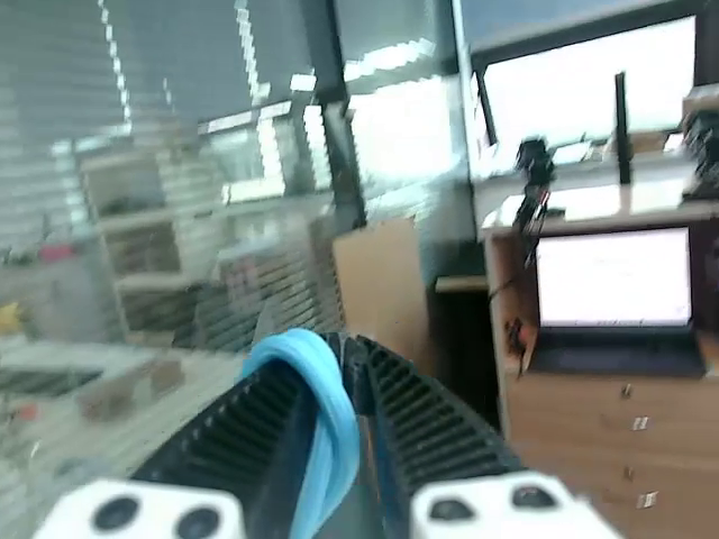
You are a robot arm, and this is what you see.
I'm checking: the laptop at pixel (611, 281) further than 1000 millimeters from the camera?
yes
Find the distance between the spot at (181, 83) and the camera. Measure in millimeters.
953 millimeters
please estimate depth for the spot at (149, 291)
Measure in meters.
0.870 meters
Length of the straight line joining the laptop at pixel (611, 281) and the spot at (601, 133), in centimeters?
114.4 centimeters
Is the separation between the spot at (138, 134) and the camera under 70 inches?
yes
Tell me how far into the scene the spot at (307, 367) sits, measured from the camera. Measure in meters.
0.114 meters
